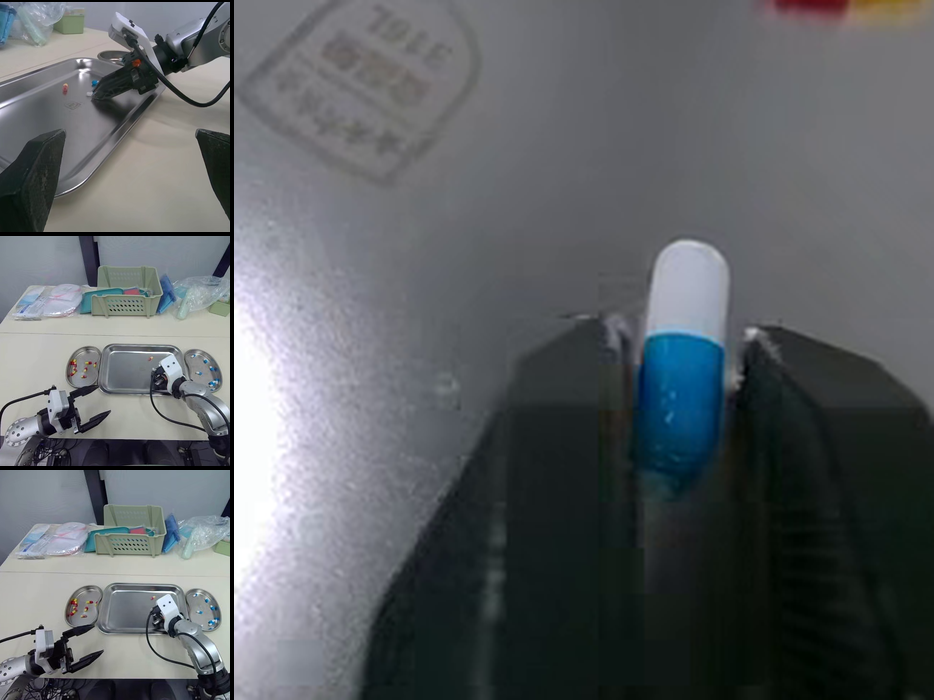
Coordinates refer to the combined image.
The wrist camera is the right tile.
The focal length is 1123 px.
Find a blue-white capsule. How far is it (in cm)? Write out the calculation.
Position in the image: (680, 334)
Edges: (678, 486), (686, 243)
Span in the image = sqrt((686 - 678)**2 + (486 - 243)**2) = 243 px
Real span ~ 2.3 cm
Distance = focal length * real span / span in the image = 1123 * 2.3 / 243 = 10.6 cm
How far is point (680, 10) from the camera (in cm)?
12.4
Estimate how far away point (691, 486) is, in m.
0.098
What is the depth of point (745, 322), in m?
0.107
